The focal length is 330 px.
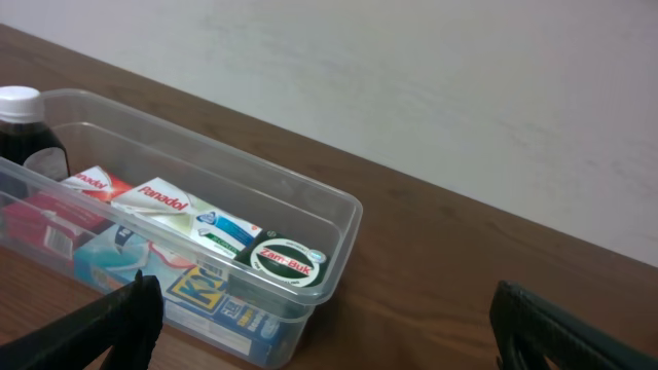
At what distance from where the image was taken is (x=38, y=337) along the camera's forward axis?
0.199 ft

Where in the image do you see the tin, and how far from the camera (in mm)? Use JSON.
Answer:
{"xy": [286, 261], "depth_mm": 279}

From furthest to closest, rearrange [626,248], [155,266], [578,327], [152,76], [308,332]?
[152,76], [626,248], [308,332], [155,266], [578,327]

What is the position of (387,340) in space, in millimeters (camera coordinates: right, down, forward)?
(56, 143, 303)

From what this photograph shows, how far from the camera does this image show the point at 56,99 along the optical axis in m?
0.309

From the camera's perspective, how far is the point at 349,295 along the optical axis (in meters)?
0.339

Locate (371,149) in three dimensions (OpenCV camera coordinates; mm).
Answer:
(83, -62, 609)

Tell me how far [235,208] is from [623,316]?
0.497 m

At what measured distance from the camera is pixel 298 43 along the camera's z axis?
0.565 m

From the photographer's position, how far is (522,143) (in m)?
0.533

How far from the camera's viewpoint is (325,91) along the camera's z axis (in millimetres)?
588

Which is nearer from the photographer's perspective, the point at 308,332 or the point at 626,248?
the point at 308,332

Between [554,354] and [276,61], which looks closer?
[554,354]

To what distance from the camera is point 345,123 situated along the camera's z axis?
23.73 inches

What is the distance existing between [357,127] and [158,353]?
457 mm

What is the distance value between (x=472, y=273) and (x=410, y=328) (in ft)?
0.466

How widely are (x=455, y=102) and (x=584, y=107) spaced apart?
0.594 ft

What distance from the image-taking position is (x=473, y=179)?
580mm
